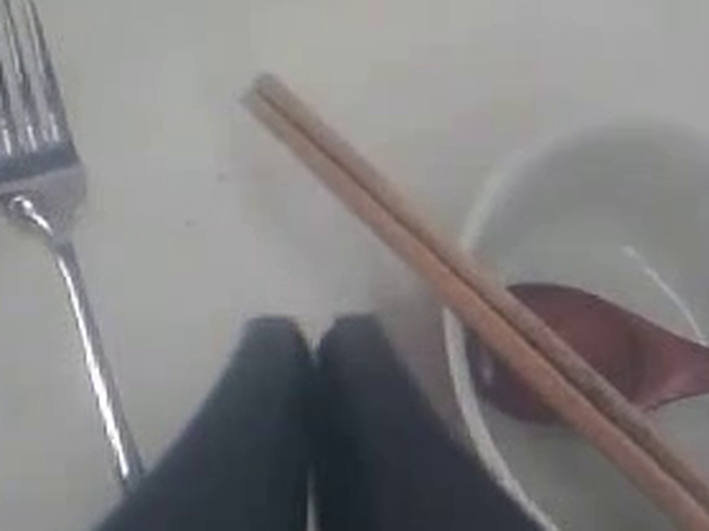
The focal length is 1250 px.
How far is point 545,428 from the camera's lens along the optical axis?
1.179 ft

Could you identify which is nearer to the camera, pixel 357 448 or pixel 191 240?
pixel 357 448

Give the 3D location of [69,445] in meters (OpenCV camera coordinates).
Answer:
(-0.072, 0.045, 0.325)

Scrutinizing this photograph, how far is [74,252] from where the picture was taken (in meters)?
0.340

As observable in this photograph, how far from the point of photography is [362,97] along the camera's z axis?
1.265 feet

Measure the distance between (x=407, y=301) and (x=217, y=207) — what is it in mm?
62

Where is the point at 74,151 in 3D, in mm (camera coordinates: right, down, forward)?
(-78, -32, 345)

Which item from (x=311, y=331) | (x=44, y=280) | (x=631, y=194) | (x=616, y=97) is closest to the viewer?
(x=311, y=331)

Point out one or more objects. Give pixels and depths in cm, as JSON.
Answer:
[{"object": "bowl", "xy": [659, 235], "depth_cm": 38.6}]

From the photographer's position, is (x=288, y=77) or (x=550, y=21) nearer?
(x=288, y=77)

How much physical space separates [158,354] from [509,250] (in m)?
0.112

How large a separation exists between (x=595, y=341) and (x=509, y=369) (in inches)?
1.04

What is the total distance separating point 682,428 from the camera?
37.1cm

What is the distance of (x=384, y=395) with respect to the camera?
9.8cm

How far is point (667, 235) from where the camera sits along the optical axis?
1.260ft

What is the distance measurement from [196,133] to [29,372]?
0.084m

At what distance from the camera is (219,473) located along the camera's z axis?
0.283ft

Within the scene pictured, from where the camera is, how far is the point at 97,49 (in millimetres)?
362
